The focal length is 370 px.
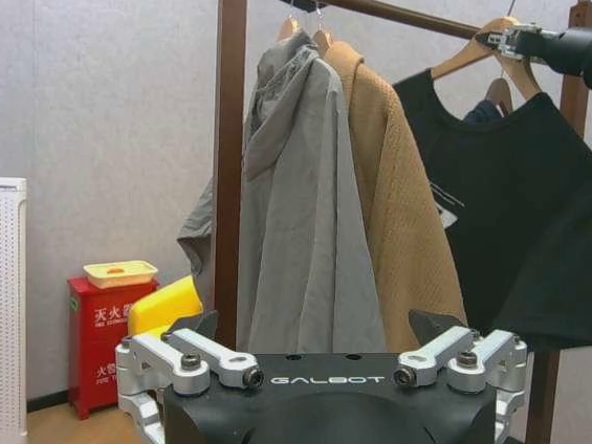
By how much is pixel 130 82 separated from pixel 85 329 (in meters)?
1.093

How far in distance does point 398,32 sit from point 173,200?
4.407ft

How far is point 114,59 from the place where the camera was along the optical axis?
1586 mm

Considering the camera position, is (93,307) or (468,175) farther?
(93,307)

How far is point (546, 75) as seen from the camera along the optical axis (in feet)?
4.481

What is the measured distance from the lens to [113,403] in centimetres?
148.6

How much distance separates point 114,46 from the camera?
158.3 centimetres

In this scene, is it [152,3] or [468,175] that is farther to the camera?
[152,3]

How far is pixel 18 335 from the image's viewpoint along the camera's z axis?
1179mm

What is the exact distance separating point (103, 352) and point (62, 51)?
1245 millimetres

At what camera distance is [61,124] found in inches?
57.29

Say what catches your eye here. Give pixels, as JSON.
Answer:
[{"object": "garment", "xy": [516, 218]}]

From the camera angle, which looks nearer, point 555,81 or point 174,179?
point 555,81

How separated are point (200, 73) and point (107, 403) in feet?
5.264

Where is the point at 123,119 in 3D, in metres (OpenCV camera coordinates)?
(-0.787, -0.465, 1.625)

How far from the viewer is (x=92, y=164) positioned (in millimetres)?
1550

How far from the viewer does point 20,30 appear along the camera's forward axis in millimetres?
1346

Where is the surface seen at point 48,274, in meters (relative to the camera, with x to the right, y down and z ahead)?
(-1.015, 0.217, 1.453)
